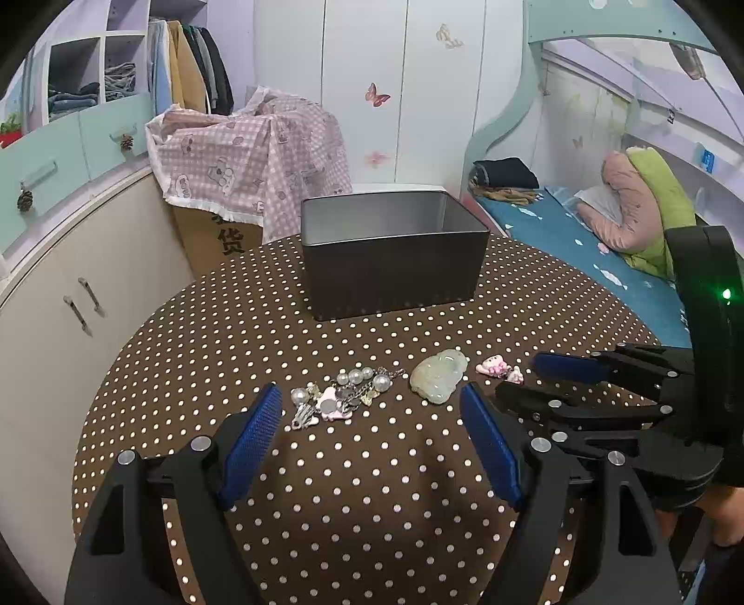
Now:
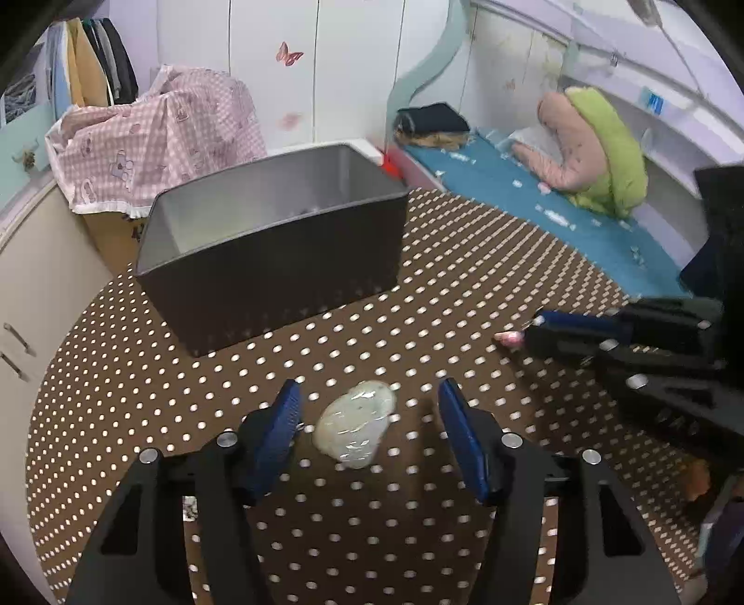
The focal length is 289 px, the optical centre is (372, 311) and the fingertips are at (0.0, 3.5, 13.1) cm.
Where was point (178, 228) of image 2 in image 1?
[313, 229]
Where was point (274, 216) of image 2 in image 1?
[388, 232]
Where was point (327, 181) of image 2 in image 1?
[428, 217]
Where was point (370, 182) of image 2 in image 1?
[462, 222]
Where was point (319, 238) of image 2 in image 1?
[421, 252]
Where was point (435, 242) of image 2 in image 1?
[501, 274]
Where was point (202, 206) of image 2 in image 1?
[333, 215]
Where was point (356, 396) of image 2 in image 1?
[442, 357]
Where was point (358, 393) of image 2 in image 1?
[443, 356]
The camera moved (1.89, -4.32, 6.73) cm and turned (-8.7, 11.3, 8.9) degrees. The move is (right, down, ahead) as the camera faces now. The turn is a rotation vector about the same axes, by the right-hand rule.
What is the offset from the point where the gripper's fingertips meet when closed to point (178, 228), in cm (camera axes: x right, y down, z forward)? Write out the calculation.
In image 1: (313, 229)
Lens distortion: too large to triangulate
Depth ≈ 16.7 cm
Right of the camera ≈ -14.0 cm
Down from the camera ≈ -5.9 cm
Offset = (right, down, depth) - fingertips = (-14.0, -5.9, 16.7) - (0.0, 3.5, 13.1) = (-14.0, -9.4, 3.6) cm
Between the fingers? no
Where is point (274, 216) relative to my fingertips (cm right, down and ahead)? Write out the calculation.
In image 1: (388, 232)
Lens distortion: too large to triangulate
Depth ≈ 20.9 cm
Right of the camera ≈ -7.7 cm
Down from the camera ≈ -7.4 cm
Offset = (right, down, depth) - fingertips = (-7.7, -7.4, 20.9) - (0.0, 3.5, 13.1) = (-7.7, -10.9, 7.8) cm
Between the fingers? no
